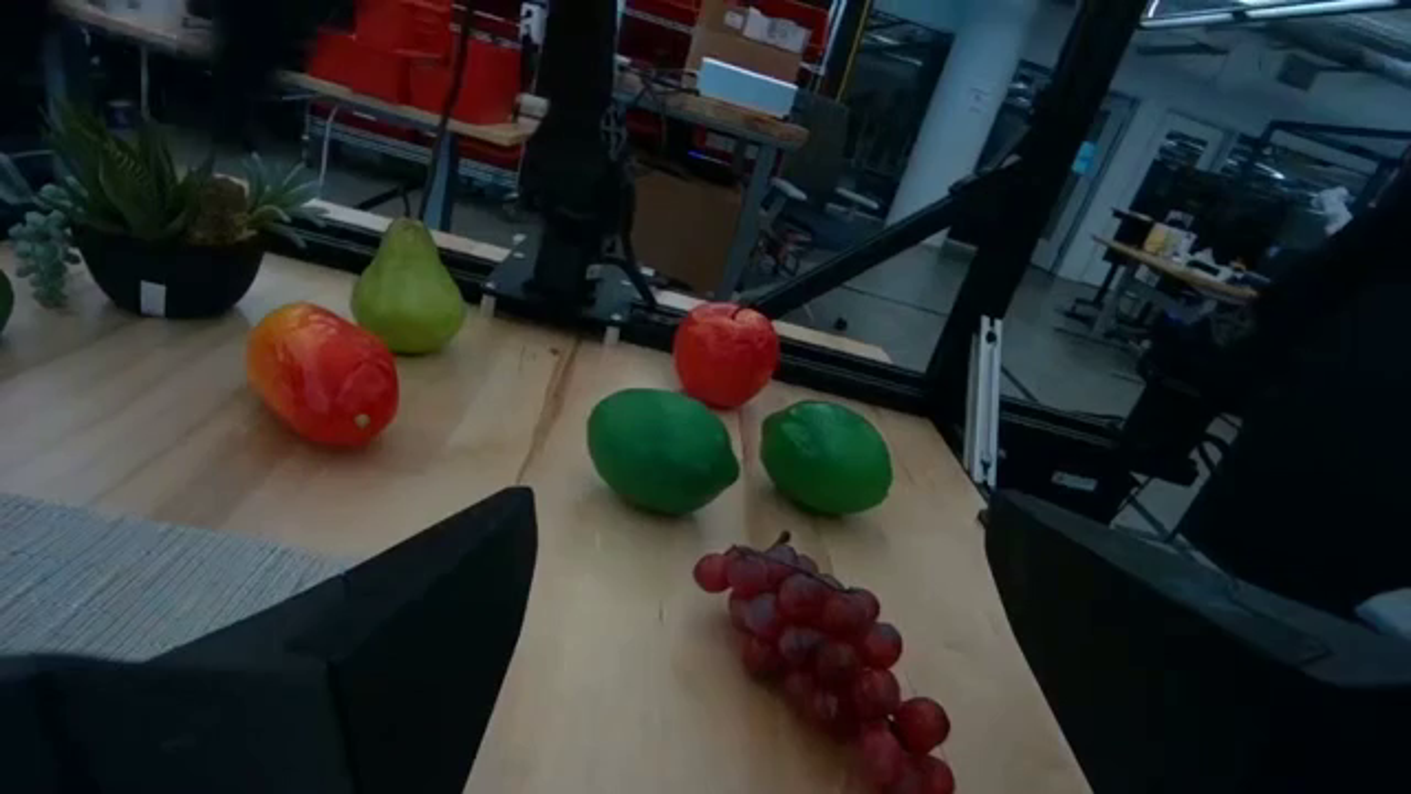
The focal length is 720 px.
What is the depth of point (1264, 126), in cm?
482.5
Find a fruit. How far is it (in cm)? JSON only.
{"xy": [320, 367], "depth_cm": 36.4}
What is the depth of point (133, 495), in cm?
31.0
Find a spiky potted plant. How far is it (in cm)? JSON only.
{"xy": [164, 228], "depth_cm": 41.8}
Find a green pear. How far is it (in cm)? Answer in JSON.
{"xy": [408, 307], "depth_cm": 47.9}
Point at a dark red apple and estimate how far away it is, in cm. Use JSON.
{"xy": [728, 340], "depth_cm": 53.5}
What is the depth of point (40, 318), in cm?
41.5
